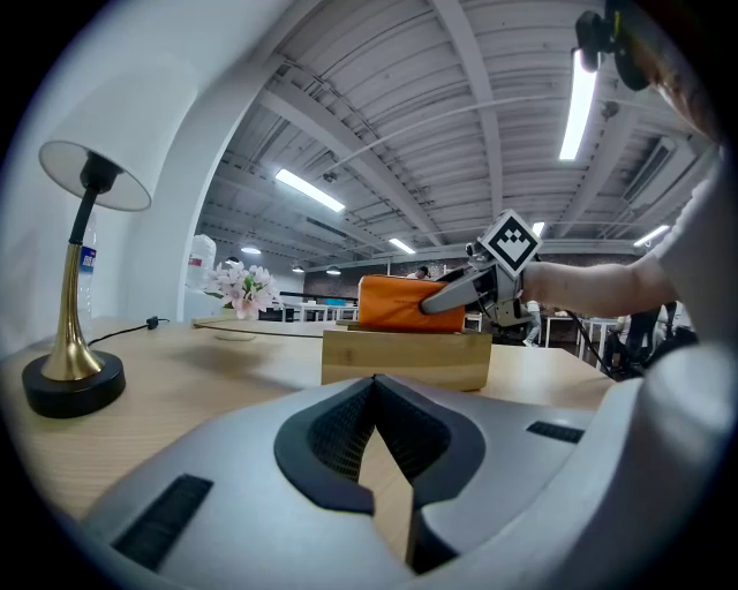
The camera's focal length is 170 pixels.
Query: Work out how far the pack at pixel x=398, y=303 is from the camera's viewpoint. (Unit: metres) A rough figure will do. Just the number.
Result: 0.2
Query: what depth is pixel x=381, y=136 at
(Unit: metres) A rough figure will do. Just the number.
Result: 1.8
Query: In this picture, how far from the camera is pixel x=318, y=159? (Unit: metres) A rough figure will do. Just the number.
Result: 2.2
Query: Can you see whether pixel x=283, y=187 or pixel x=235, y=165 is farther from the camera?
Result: pixel x=283, y=187
